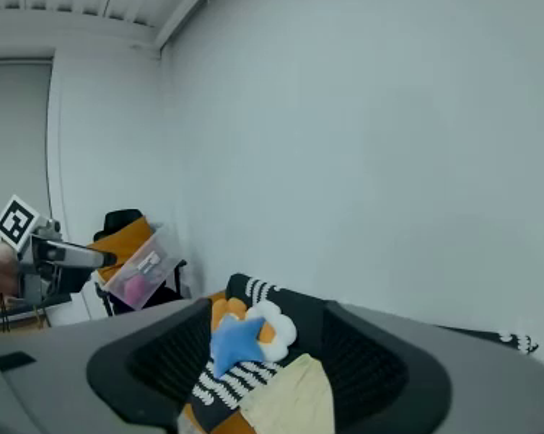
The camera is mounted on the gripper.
Q: Guess how far pixel (393,307) is from the lens. I need it in m.
A: About 0.806 m.
Q: What's the distance from my viewpoint to pixel (248,316) in m?
A: About 1.201 m.
Q: Q: distance between pixel (393,307) and pixel (169,317) in m?
A: About 0.967 m.
Q: checking depth order, pixel (134,225) or pixel (295,167) nearer the camera?
A: Pixel (295,167).
Q: Camera-to-pixel (370,316) range in m?
A: About 0.082 m.
